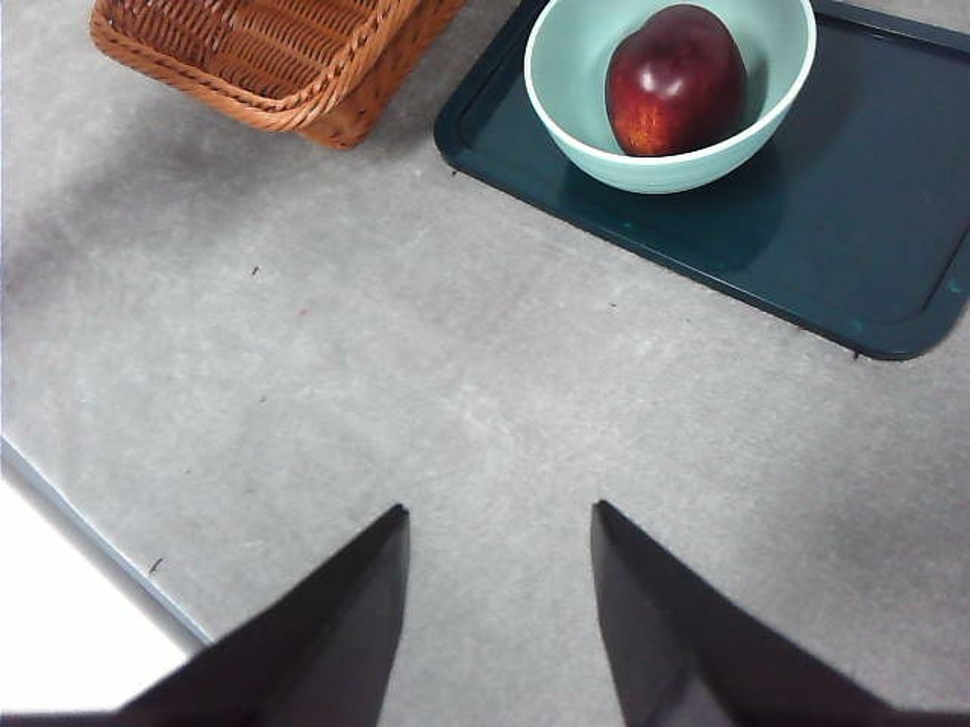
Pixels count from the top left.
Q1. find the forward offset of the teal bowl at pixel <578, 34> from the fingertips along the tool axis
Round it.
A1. Roughly 26 cm.

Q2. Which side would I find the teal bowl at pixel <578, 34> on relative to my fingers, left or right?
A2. Right.

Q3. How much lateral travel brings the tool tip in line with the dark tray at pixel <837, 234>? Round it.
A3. 15 cm to the right.

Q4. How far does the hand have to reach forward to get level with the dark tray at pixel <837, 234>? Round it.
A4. Roughly 20 cm.

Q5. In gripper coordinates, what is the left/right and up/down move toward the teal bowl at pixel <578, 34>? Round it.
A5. 4 cm to the right, then 10 cm up.

